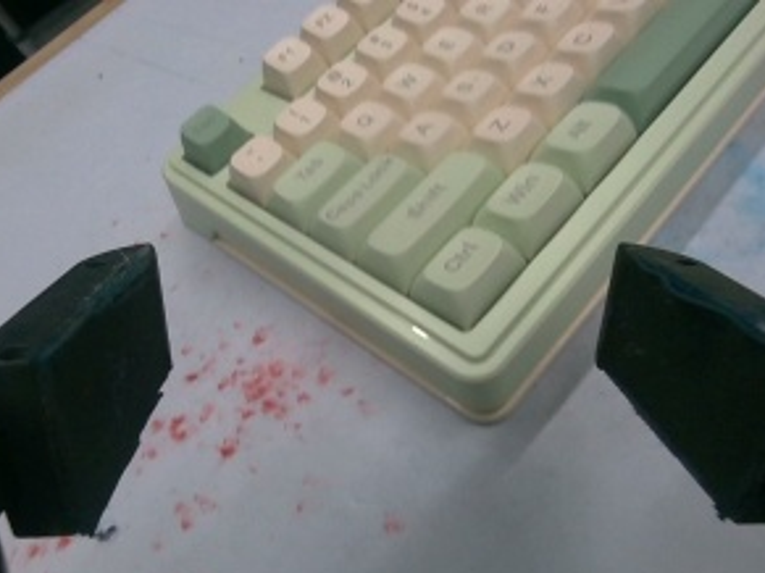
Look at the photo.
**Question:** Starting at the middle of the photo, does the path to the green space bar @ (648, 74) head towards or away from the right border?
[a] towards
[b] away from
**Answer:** a

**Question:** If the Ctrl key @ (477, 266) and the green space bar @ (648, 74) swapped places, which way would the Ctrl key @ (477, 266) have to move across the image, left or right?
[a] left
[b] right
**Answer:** b

